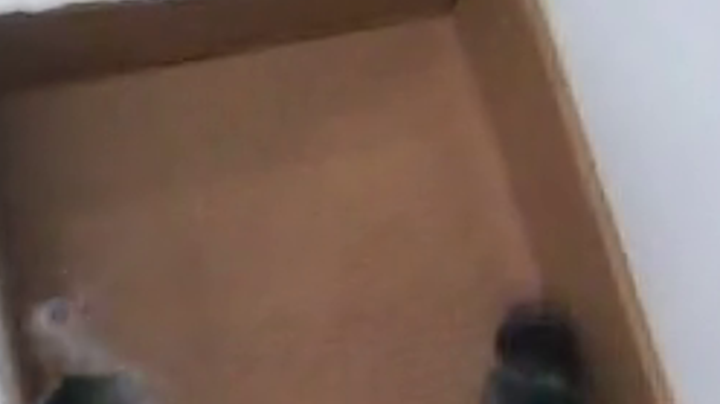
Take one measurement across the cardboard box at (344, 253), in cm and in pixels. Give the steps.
Actual span ≈ 15.4 cm
Opposite edges: (6, 340), (599, 188)
Span in the image = √((599 - 6)² + (340 - 188)²) = 612 px
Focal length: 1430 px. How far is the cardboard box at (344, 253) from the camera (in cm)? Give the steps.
Distance from the camera = focal length · actual span / span in the image = 1430 · 15.4 / 612 = 36.0 cm
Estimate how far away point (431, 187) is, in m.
0.399
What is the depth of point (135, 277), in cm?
38.2
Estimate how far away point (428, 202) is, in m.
0.398
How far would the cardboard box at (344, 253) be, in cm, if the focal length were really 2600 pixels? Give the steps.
Distance from the camera = focal length · actual span / span in the image = 2600 · 15.4 / 612 = 65.4 cm
